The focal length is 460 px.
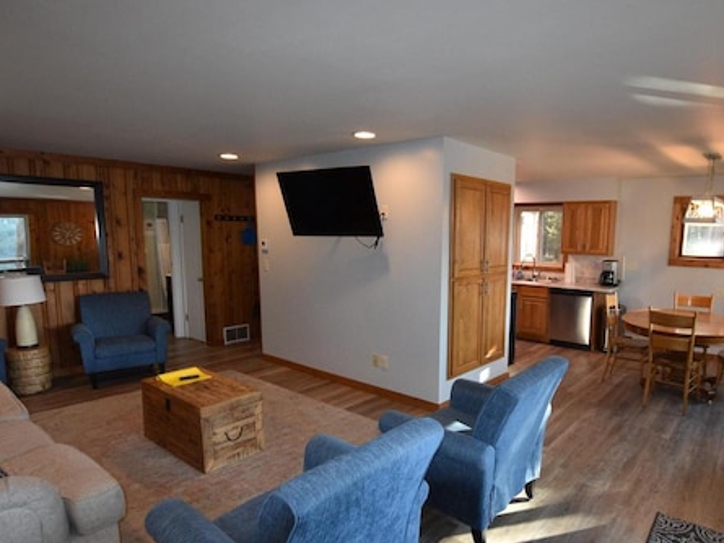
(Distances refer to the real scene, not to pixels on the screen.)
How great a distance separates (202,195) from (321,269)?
2419 mm

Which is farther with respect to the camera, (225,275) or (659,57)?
(225,275)

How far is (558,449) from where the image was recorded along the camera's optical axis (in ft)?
10.7

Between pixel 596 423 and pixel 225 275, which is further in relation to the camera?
pixel 225 275

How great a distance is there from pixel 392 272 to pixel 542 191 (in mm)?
3762

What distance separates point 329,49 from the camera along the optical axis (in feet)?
6.89

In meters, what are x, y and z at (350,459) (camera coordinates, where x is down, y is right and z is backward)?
(0.56, -0.03, -1.37)

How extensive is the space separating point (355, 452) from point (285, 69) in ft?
6.08

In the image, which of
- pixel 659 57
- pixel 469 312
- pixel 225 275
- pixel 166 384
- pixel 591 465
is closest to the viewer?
pixel 659 57

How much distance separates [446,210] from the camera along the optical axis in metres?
3.97

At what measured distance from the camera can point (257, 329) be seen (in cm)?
728

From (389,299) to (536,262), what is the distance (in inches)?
150

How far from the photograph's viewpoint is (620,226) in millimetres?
6223

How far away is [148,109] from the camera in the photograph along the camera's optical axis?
330 centimetres

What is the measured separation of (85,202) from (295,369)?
300 centimetres

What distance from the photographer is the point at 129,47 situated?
2.21m

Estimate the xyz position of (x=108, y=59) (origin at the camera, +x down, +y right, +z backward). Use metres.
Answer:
(-0.98, -1.16, -2.37)

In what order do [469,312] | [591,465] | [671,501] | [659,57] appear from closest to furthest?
1. [659,57]
2. [671,501]
3. [591,465]
4. [469,312]

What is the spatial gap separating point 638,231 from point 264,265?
505 centimetres

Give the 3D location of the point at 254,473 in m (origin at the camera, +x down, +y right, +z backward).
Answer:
(1.34, -0.69, -3.12)

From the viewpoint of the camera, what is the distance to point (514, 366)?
5353 mm

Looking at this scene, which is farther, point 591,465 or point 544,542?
point 591,465

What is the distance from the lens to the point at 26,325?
503 centimetres
